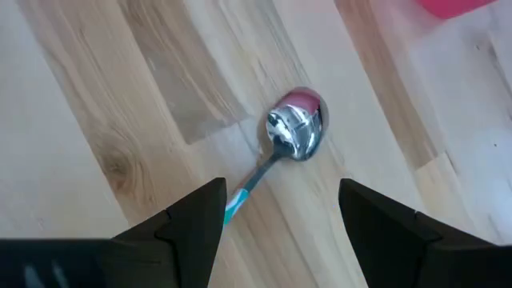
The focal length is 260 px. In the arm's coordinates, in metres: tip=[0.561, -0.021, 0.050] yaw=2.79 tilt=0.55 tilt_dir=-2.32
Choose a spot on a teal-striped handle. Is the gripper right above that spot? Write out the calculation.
Teal-striped handle: pixel (241, 197)
Where the gripper would land: (261, 187)
Gap right in the picture ~ -0.012 m
Gap up in the picture ~ -0.005 m
Picture right, in the arm's axes = (cos(yaw), sin(yaw)) = (cos(2.79), sin(2.79)) = (-0.939, 0.344)
Picture up, in the arm's axes = (-sin(yaw), cos(yaw)) = (-0.344, -0.939)
Move = gap right * picture right + gap up * picture up = -0.012 * (-0.939, 0.344) + (-0.005) * (-0.344, -0.939) = (0.013, 0.001) m
Goal = tip + move = (0.561, -0.021) + (0.013, 0.001) = (0.574, -0.020) m
Length of the move = sqrt(0.013**2 + 0.001**2) = 0.013 m
Lined up (within 0.02 m)? 0.013 < 0.02, so yes
